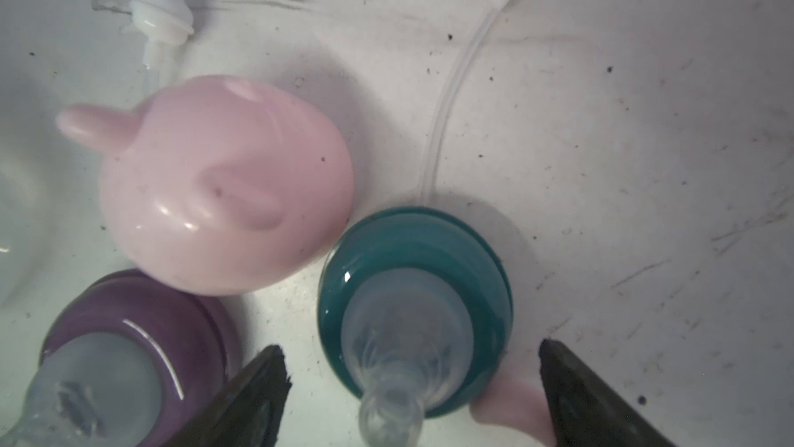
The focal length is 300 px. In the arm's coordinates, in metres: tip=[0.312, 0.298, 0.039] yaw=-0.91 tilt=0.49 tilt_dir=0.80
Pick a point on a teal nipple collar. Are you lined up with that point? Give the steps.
Teal nipple collar: at (415, 298)
Where the gripper would land: (411, 360)
Offset right in the picture ≈ 0.002 m
Offset up in the picture ≈ 0.020 m
Picture right, in the arm's axes = (cos(yaw), sin(yaw)) = (cos(-0.91), sin(-0.91)) = (0.614, -0.790)
Picture up, in the arm's axes = (-sin(yaw), cos(yaw)) = (0.790, 0.614)
Move = offset right × picture right + offset up × picture up = 0.002 × (0.614, -0.790) + 0.020 × (0.790, 0.614) = (0.017, 0.011) m
Goal = tip + move = (0.312, 0.298) + (0.017, 0.011) = (0.329, 0.309) m
Length of the move = √(0.017² + 0.011²) = 0.02025 m
Lined up (within 0.02 m)? 0.02025 ≥ 0.02, so no
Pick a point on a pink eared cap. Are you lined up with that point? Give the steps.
Pink eared cap: at (222, 196)
Where the gripper would land: (411, 360)
Offset right in the picture ≈ -0.043 m
Offset up in the picture ≈ 0.047 m
Picture right, in the arm's axes = (cos(yaw), sin(yaw)) = (cos(-0.91), sin(-0.91)) = (0.614, -0.790)
Picture up, in the arm's axes = (-sin(yaw), cos(yaw)) = (0.790, 0.614)
Move = offset right × picture right + offset up × picture up = -0.043 × (0.614, -0.790) + 0.047 × (0.790, 0.614) = (0.011, 0.063) m
Goal = tip + move = (0.312, 0.298) + (0.011, 0.063) = (0.323, 0.361) m
Length of the move = √(0.011² + 0.063²) = 0.064 m
Lined up (within 0.02 m)? 0.064 ≥ 0.02, so no
